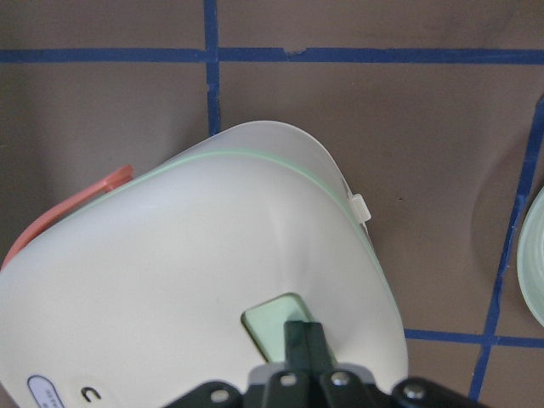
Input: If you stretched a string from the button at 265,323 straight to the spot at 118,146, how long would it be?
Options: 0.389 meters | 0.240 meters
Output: 0.240 meters
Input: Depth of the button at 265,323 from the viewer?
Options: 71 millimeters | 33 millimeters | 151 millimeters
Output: 151 millimeters
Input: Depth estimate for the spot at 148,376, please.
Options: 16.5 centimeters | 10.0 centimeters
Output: 16.5 centimeters
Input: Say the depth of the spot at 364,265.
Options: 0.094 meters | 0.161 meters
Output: 0.161 meters
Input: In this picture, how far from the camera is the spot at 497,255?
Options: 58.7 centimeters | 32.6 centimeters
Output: 32.6 centimeters
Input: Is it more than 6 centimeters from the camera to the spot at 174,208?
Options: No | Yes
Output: Yes
